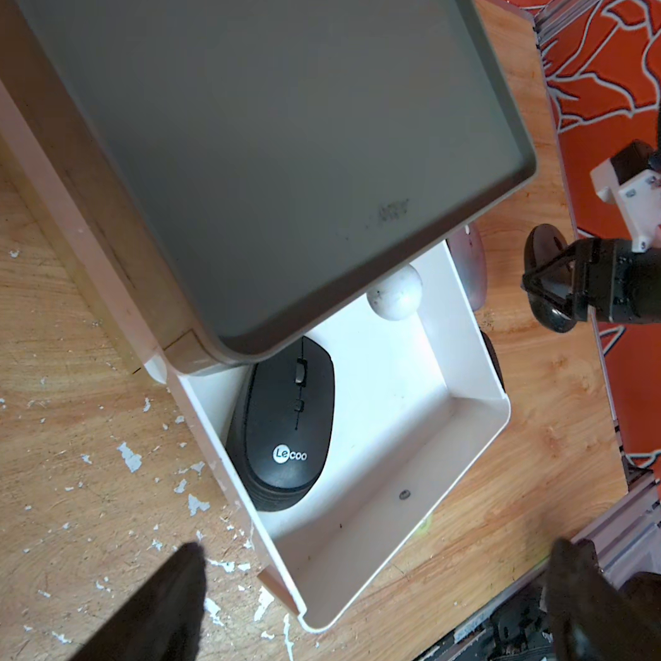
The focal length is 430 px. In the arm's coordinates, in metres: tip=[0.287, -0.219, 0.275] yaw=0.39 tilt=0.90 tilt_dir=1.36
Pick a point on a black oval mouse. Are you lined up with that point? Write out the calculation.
Black oval mouse: at (278, 440)
Where the gripper would land, going straight down: (162, 474)
Offset right in the picture ≈ 0.040 m
Offset up in the picture ≈ 0.023 m
Picture right, in the arm's axes = (cos(yaw), sin(yaw)) = (cos(0.39), sin(0.39)) = (0.925, 0.380)
Picture up, in the arm's axes = (-sin(yaw), cos(yaw)) = (-0.380, 0.925)
Move = offset right × picture right + offset up × picture up = 0.040 × (0.925, 0.380) + 0.023 × (-0.380, 0.925) = (0.028, 0.036) m
New position = tip + move = (0.287, -0.219) + (0.028, 0.036) = (0.315, -0.183) m
Distance to move = √(0.028² + 0.036²) = 0.046 m
Lined up (within 0.02 m)? 0.046 ≥ 0.02, so no
